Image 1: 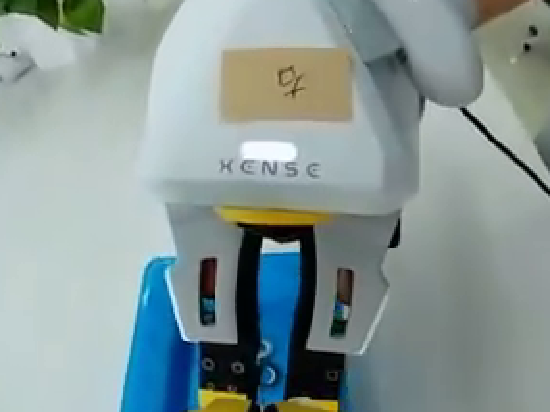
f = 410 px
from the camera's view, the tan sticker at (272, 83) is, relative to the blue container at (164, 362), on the right.
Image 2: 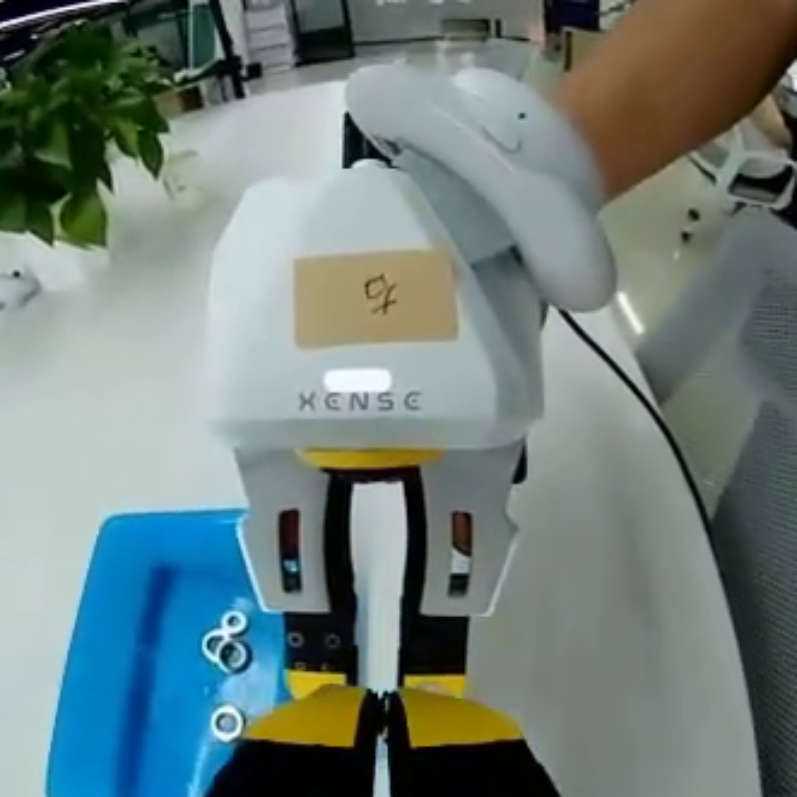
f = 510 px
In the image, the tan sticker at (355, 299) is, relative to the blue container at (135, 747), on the right.
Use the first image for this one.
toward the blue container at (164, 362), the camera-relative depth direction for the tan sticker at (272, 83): farther
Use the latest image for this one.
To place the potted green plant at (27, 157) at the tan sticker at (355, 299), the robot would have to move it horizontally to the right in the image.
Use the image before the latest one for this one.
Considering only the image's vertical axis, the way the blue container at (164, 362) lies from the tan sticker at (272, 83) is down.
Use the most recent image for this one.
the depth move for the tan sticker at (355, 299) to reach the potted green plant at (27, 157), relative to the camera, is farther
